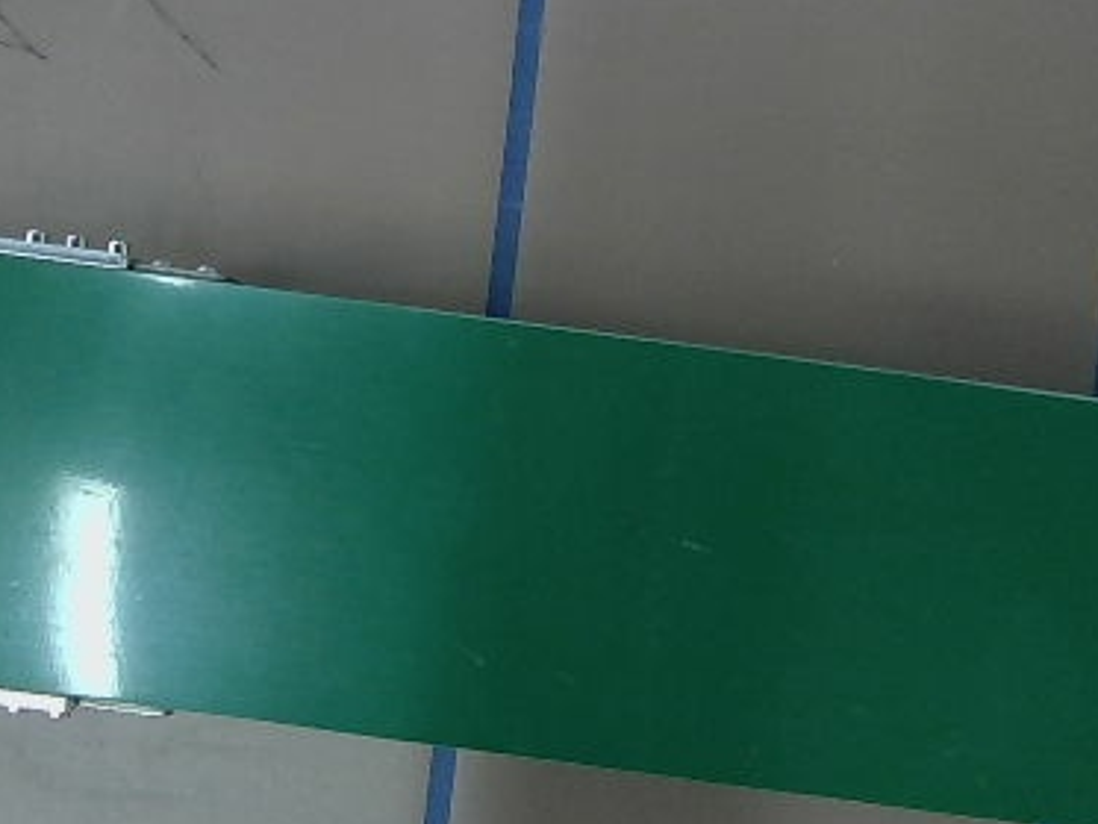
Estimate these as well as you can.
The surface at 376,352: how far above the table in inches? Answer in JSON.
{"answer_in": 3}
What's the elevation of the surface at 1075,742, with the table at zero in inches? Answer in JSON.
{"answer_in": 3}
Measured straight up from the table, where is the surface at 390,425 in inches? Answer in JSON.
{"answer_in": 3}
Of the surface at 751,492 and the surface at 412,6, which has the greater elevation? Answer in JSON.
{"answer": "surface at 751,492"}
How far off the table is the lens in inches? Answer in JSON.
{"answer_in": 21}
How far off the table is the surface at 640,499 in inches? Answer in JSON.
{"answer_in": 3}
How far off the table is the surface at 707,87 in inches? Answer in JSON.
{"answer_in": 0}
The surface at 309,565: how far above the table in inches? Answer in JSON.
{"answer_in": 3}
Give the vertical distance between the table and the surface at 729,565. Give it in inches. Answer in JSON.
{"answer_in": 3}
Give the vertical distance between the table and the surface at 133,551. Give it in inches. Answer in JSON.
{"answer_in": 3}
